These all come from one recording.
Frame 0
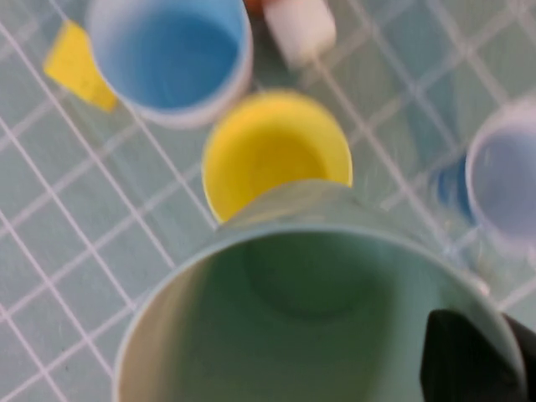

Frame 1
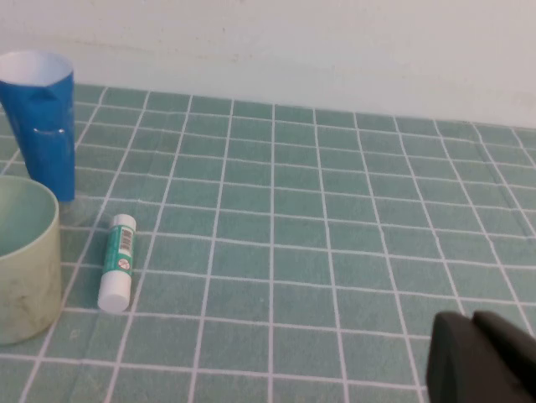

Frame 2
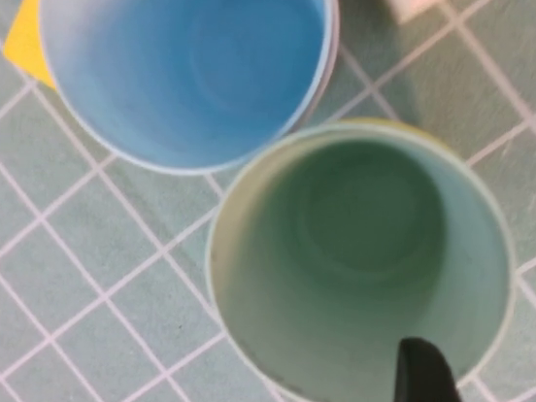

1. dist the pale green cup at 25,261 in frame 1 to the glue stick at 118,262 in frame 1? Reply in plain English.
The distance from the pale green cup at 25,261 in frame 1 to the glue stick at 118,262 in frame 1 is 8.9 cm.
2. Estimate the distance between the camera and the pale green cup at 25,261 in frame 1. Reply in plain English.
The camera sees the pale green cup at 25,261 in frame 1 at a depth of 26.3 cm.
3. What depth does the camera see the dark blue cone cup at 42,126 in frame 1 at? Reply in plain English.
The dark blue cone cup at 42,126 in frame 1 is at a depth of 33.8 cm.
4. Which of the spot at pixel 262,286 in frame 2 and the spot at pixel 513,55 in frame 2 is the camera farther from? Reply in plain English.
Between the spot at pixel 262,286 in frame 2 and the spot at pixel 513,55 in frame 2, the one lying at greater depth is the spot at pixel 513,55 in frame 2.
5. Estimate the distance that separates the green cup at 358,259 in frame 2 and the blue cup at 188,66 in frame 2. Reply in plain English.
The estimated distance from the blue cup at 188,66 in frame 2 to the green cup at 358,259 in frame 2 is 10.6 cm.
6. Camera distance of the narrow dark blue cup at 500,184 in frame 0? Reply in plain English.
The distance between the camera and the narrow dark blue cup at 500,184 in frame 0 comes out to 33.9 cm.
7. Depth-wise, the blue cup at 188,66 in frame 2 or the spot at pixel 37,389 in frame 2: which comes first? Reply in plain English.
Between the spot at pixel 37,389 in frame 2 and the blue cup at 188,66 in frame 2, the nearer to the camera turns out to be the blue cup at 188,66 in frame 2.
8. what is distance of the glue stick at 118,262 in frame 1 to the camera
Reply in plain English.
The range from the camera to the glue stick at 118,262 in frame 1 is 34.9 cm.
